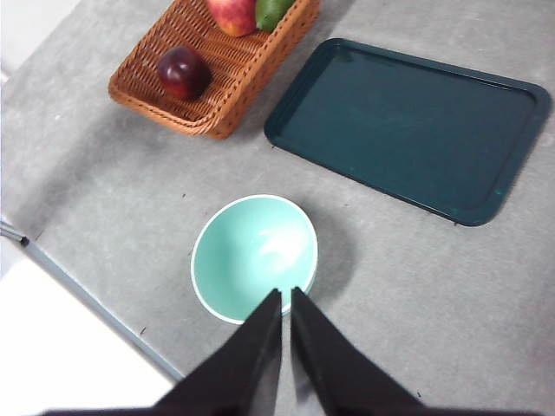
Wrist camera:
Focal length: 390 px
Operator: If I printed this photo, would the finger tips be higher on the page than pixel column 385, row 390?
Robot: yes
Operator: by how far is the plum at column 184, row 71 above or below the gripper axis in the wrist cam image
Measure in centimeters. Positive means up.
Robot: 5.3
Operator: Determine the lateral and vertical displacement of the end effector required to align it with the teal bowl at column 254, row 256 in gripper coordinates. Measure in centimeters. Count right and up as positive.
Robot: -3.1, -12.2
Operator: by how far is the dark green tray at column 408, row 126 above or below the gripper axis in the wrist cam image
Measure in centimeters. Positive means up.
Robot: 0.2
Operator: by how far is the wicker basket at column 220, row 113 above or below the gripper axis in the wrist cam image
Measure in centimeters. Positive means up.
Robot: 1.2
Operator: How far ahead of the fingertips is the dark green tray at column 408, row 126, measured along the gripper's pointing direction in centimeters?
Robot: 31.2
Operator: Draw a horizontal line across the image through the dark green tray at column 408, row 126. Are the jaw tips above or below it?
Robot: below
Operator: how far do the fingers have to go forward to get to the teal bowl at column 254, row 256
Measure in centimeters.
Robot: 25.4
